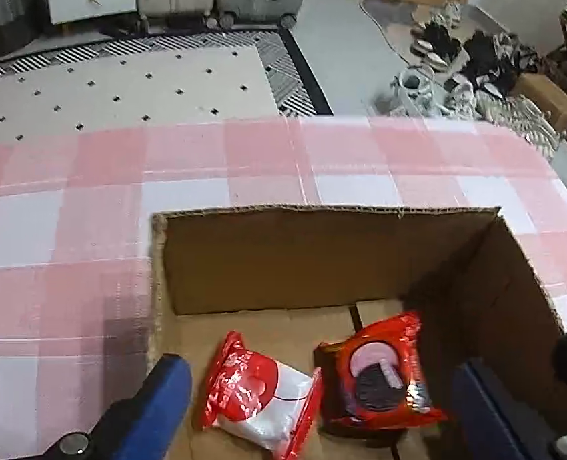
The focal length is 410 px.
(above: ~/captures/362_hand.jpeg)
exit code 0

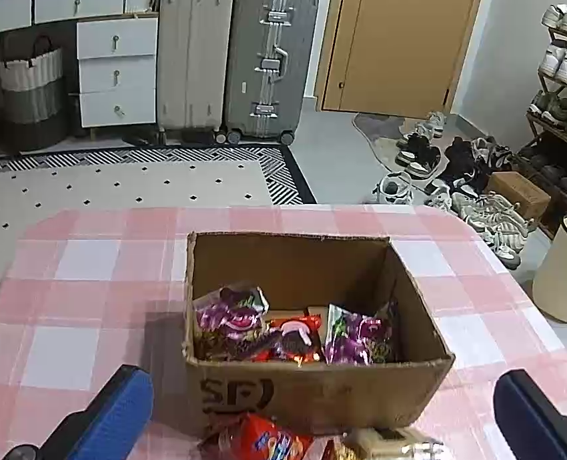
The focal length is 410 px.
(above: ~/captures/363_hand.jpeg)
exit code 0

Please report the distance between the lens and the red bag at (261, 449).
0.29 m
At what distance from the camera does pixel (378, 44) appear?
2.36 m
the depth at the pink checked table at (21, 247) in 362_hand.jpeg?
0.30 m
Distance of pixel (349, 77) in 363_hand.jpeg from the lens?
2.46 m
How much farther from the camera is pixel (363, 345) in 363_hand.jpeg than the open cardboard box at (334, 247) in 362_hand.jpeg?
0.14 m
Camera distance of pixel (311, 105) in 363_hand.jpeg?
2.54 m
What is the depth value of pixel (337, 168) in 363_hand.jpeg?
1.94 m
